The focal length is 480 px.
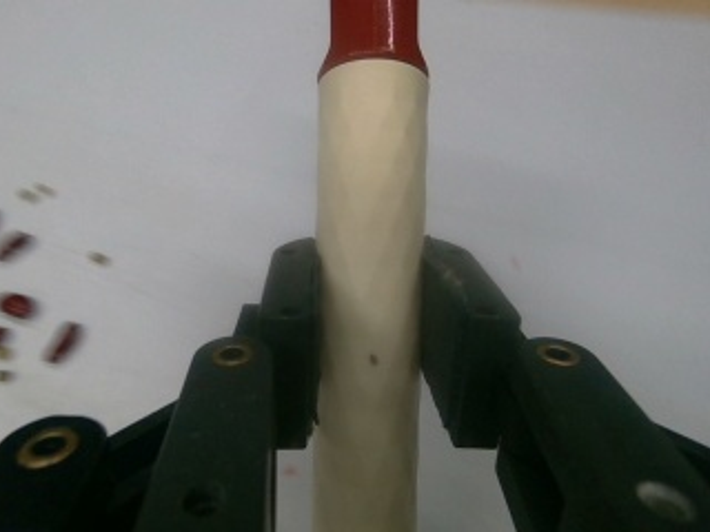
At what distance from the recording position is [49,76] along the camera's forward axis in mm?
257

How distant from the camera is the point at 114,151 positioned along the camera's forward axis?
223 millimetres

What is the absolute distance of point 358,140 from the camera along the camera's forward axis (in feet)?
0.296

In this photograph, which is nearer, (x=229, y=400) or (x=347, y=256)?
(x=229, y=400)

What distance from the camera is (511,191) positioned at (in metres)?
0.201

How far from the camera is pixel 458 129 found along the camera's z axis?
0.220m

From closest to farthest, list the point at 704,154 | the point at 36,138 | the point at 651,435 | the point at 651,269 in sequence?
the point at 651,435 < the point at 651,269 < the point at 704,154 < the point at 36,138

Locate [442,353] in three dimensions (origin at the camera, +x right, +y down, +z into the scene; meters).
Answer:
(0.015, 0.015, 0.083)

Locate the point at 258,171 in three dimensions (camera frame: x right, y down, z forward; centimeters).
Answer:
(-4.3, -4.2, 21.3)

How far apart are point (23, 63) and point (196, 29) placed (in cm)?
10.2

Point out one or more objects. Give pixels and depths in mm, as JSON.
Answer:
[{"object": "cream handle", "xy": [369, 222], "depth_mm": 90}]

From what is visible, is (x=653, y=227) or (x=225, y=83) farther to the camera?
(x=225, y=83)

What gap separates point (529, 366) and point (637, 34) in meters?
0.250

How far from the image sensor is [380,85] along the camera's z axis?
0.090 meters

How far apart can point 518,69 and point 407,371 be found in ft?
0.654

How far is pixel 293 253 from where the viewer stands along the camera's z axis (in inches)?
3.90

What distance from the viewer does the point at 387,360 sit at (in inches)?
3.58

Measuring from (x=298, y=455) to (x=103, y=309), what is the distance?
0.096m
